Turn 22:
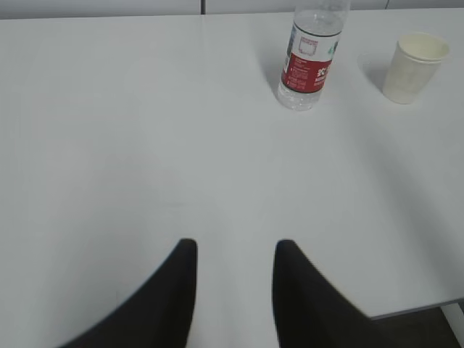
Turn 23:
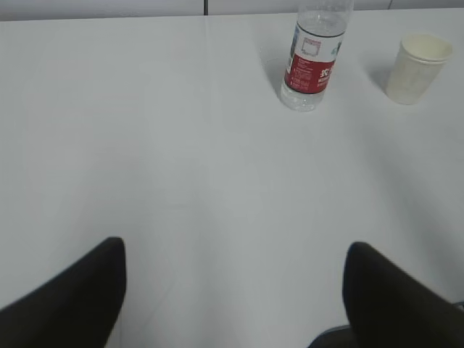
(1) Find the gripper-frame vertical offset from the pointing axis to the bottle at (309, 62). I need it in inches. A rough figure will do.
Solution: up 1
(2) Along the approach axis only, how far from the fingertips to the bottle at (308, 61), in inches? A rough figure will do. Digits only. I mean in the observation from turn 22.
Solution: 14
